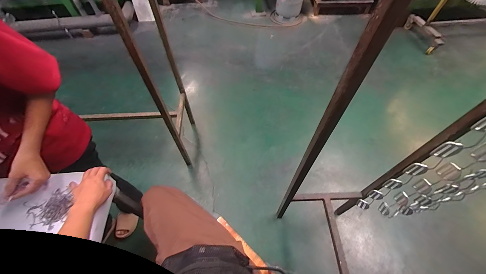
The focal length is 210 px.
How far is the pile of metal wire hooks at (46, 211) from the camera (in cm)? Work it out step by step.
Opposite edges: (29, 226), (72, 197)
True size ≈ 13.2 cm
Apparent size = √((72 - 29)² + (226 - 197)²) = 52 px
Depth = focal length × true size / apparent size = 210 × 13.2 / 52 = 53.3 cm
